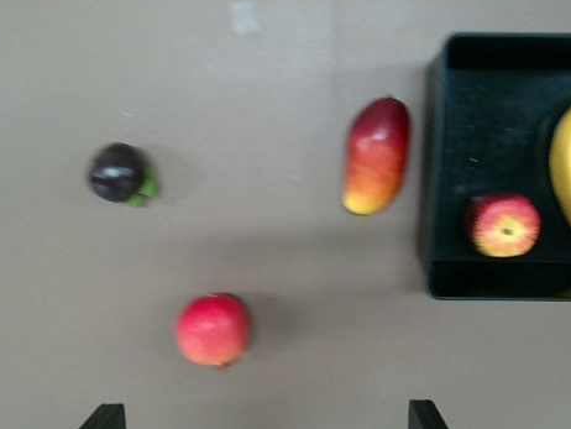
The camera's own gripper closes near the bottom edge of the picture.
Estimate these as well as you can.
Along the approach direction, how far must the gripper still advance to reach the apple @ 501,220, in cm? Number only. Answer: 31.1
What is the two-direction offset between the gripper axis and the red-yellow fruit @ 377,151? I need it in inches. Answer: 3.3 right, 4.5 up
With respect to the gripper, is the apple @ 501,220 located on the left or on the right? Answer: right
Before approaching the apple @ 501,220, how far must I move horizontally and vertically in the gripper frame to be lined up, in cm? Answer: 20.7 right, 4.6 up
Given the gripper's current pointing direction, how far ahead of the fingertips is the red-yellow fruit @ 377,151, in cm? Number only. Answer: 31.3
